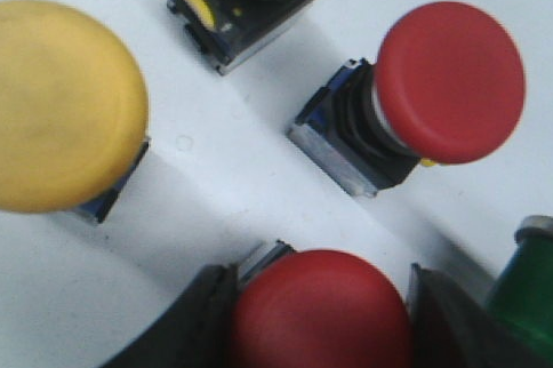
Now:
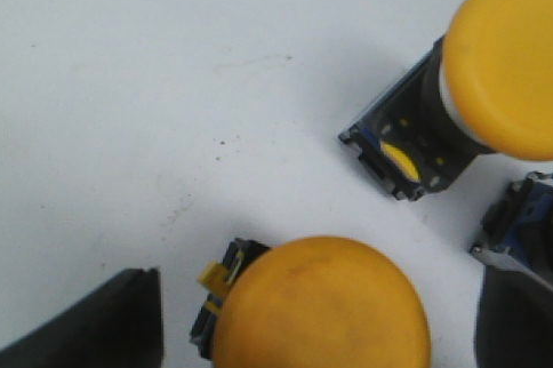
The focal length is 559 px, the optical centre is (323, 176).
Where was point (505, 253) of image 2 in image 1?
[305, 124]
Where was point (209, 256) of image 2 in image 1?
hidden
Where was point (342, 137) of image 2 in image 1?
[169, 5]
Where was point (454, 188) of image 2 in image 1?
[280, 74]
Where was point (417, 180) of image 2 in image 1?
[213, 27]
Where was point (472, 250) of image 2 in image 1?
[288, 132]
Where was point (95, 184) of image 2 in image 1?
out of view
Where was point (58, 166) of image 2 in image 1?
out of view
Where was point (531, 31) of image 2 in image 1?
out of view
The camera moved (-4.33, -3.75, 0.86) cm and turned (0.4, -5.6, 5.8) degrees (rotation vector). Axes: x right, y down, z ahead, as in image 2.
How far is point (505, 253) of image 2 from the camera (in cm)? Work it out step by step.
Match in image 1: (305, 124)
Lens distortion: small
Without the rotation = (305, 124) rotated by (-0.4, 5.6, -5.8) degrees = (355, 127)
Shift in x = 355 - 505 = -150 px
Pixels from centre = 355 - 323 = 32 px
Depth = (focal length * move right - pixels from centre * move ahead) / shift = (559 * (-4.33) - 32 * 0.86) / (-150) = (-2420.47 - 27.52) / (-150) = -2447.99 / (-150) = 16.3 cm
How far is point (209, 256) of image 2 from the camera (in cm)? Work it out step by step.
Match in image 1: hidden, so can't triangulate
Depth ~ 16.5 cm
